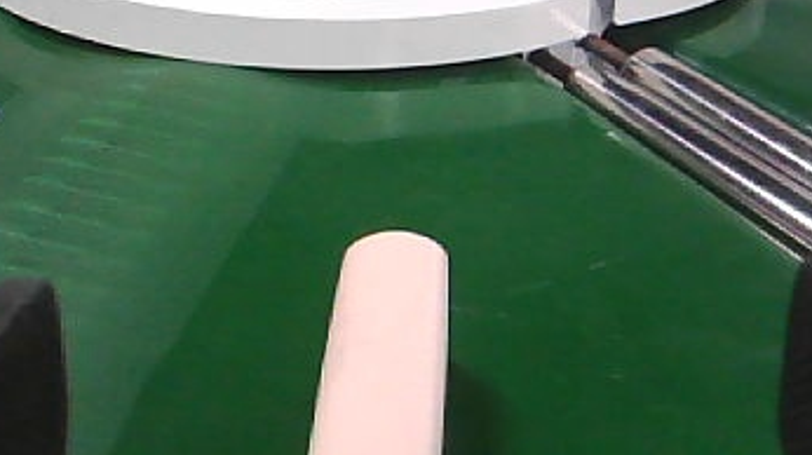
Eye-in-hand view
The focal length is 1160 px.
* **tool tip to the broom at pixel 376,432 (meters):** 0.220
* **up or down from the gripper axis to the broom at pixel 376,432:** down
